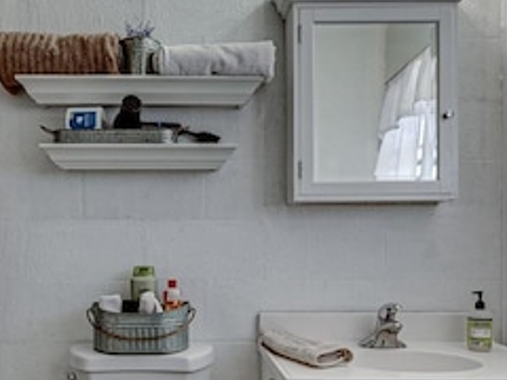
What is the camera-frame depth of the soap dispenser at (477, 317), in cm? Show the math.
Opposite edges: (479, 290), (479, 352)
Physical size across the view ~ 19.4 cm
Size in pixels = 352 - 290 = 62 px
Focal length ~ 610 px
Depth = focal length * physical size / size in pixels = 610 * 19.4 / 62 = 190.9 cm
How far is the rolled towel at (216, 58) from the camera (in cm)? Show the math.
Opposite edges: (157, 60), (276, 60)
Physical size across the view ~ 36.7 cm
Size in pixels = 276 - 157 = 119 px
Depth = focal length * physical size / size in pixels = 610 * 36.7 / 119 = 188.1 cm
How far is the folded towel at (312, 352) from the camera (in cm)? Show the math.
Opposite edges: (259, 340), (349, 362)
Physical size across the view ~ 25.5 cm
Size in pixels = sqrt((349 - 259)**2 + (362 - 340)**2) = 93 px
Depth = focal length * physical size / size in pixels = 610 * 25.5 / 93 = 167.3 cm
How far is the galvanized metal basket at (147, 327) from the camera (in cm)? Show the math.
Opposite edges: (86, 316), (194, 317)
Physical size across the view ~ 32.6 cm
Size in pixels = sqrt((194 - 86)**2 + (317 - 316)**2) = 108 px
Depth = focal length * physical size / size in pixels = 610 * 32.6 / 108 = 184.1 cm
